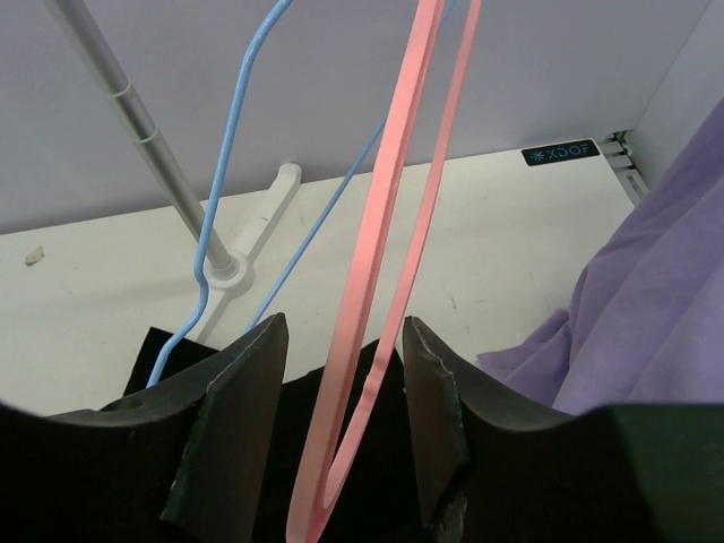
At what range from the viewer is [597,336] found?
31.0cm

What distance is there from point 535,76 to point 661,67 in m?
0.175

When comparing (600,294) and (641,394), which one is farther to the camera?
(600,294)

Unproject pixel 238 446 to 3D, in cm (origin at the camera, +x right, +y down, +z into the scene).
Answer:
(-2.6, 3.5, 9.2)

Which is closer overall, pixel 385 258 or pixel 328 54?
pixel 328 54

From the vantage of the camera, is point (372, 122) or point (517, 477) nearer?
point (517, 477)

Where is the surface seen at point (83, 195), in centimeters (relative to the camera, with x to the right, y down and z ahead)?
(-39.7, -11.8, 62.4)

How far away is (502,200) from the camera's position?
24.33 inches

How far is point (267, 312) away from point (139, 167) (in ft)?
0.896

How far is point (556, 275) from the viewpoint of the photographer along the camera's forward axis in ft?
1.821

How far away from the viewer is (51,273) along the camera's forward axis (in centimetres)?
60.5

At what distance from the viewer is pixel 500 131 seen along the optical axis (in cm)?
64.0

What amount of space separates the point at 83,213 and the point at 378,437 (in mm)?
540

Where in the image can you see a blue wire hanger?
(230, 135)

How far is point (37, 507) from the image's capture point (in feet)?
0.134

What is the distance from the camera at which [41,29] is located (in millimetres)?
436

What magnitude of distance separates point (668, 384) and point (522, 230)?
39.1 cm

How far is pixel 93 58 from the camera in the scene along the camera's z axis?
29.0cm
